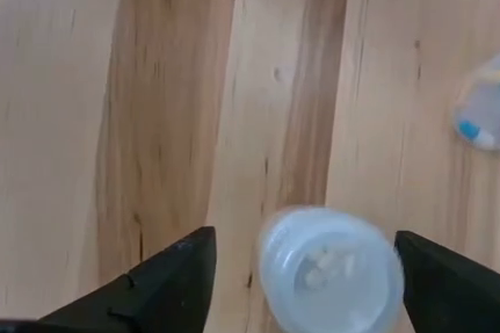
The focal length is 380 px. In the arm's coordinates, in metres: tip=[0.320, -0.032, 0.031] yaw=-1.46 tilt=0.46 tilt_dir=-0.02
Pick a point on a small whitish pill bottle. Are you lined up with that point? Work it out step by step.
Small whitish pill bottle: at (330, 276)
Spot straight below the gripper: (311, 250)
Gap right in the picture ≈ 0.001 m
Gap up in the picture ≈ -0.004 m
Picture right, in the arm's axes = (cos(yaw), sin(yaw)) = (cos(-1.46), sin(-1.46)) = (0.111, -0.994)
Picture up, in the arm's axes = (-sin(yaw), cos(yaw)) = (0.994, 0.111)
Move = gap right × picture right + gap up × picture up = 0.001 × (0.111, -0.994) + (-0.004) × (0.994, 0.111) = (-0.004, -0.001) m
Goal = tip + move = (0.320, -0.032) + (-0.004, -0.001) = (0.316, -0.033) m
Distance to move = √((-0.004)² + (-0.001)²) = 0.004 m
Lined up (within 0.02 m)? 0.004 < 0.02, so yes
